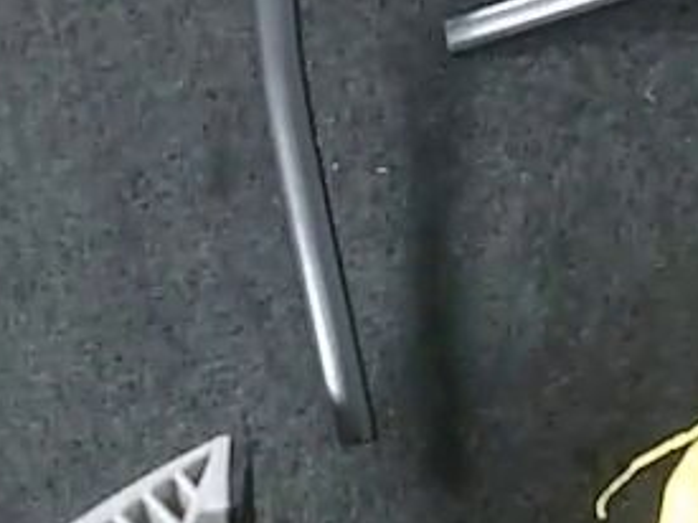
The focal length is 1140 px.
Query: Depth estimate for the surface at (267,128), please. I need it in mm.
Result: That's 157mm.
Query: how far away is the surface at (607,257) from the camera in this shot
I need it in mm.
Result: The camera is 140mm from the surface at (607,257).
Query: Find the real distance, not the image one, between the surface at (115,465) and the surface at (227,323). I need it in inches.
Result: Close to 1.0in.
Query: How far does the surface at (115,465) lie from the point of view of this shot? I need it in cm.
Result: Close to 15.7cm.
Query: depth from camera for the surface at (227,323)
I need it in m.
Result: 0.155m from the camera.
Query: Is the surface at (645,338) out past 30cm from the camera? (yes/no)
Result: No
